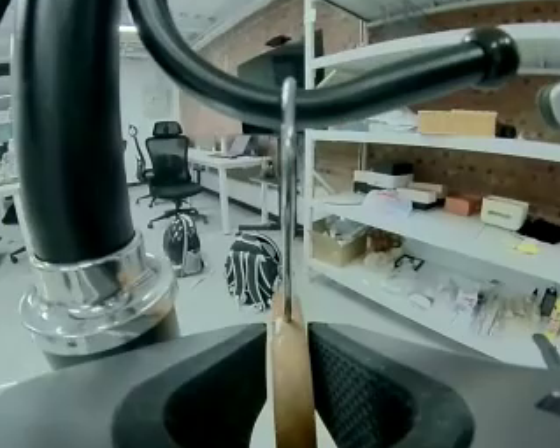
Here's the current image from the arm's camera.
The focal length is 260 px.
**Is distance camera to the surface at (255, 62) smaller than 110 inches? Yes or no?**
yes

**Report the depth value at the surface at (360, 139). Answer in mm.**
1280

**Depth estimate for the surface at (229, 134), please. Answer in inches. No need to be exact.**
143

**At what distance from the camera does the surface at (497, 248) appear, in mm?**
908

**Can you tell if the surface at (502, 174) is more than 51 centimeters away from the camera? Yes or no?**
yes

